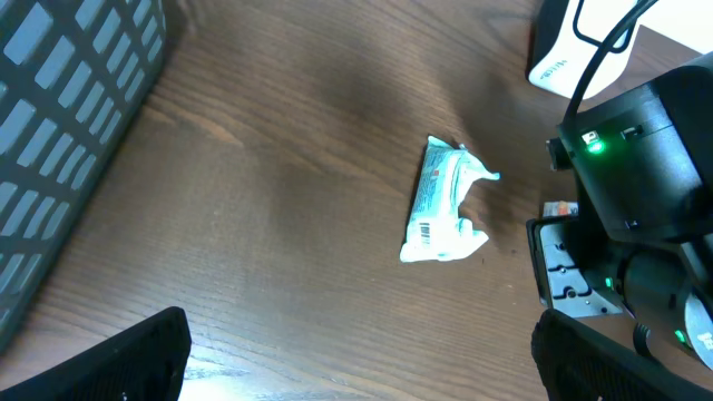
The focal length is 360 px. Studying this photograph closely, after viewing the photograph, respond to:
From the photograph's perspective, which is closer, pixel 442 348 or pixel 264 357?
pixel 264 357

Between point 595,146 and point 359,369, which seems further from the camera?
point 359,369

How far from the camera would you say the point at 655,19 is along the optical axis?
486 millimetres

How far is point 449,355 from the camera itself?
0.343 meters

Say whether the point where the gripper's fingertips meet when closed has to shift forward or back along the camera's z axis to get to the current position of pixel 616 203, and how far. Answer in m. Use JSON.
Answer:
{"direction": "forward", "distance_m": 0.057}

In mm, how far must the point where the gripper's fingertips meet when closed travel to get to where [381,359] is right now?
258

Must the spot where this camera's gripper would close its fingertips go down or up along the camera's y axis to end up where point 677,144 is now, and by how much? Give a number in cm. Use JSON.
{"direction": "up", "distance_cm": 5.5}

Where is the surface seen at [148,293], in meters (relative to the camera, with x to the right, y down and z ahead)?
(-0.172, 0.075, 0.293)

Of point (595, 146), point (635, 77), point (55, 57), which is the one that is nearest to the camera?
point (595, 146)

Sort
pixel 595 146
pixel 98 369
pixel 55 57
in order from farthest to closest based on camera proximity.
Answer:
1. pixel 55 57
2. pixel 595 146
3. pixel 98 369

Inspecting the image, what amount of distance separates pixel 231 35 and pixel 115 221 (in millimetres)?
202

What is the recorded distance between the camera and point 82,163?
0.796ft

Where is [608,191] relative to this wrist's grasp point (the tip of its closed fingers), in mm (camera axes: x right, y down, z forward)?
(108, -38, 59)

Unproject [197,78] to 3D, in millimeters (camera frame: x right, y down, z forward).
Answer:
(-151, -115, 336)

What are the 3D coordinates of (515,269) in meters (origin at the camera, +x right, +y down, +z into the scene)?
(0.163, 0.071, 0.377)

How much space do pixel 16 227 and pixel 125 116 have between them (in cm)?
11.1

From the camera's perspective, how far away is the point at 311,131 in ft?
1.156

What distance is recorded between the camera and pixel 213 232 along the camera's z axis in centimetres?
31.4

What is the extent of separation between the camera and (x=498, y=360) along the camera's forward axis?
1.161 ft

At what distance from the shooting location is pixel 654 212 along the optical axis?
0.141 metres

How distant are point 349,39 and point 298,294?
26.4cm

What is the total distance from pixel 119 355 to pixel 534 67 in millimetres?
453

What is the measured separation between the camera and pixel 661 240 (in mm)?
141

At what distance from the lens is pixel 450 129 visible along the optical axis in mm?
390

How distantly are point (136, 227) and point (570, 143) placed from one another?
31.7cm

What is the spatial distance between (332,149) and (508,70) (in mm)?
237
